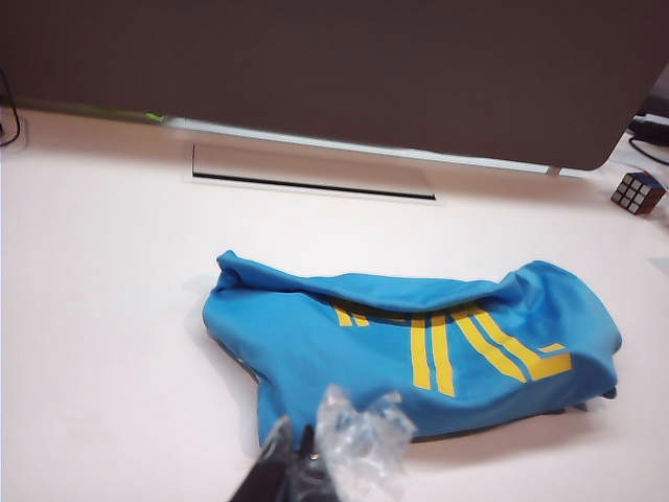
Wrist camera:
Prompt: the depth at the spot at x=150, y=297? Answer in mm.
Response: Close to 458 millimeters.

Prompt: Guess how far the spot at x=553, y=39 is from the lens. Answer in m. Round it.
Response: Looks like 0.74 meters.

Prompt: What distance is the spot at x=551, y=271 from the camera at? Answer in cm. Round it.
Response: It's 59 centimeters away.

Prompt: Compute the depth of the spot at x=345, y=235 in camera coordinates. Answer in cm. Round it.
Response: I'd say 62 centimeters.

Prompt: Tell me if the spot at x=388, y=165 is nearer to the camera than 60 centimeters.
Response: no

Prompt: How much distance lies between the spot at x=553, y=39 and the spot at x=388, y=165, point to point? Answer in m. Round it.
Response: It comes to 0.31 meters.

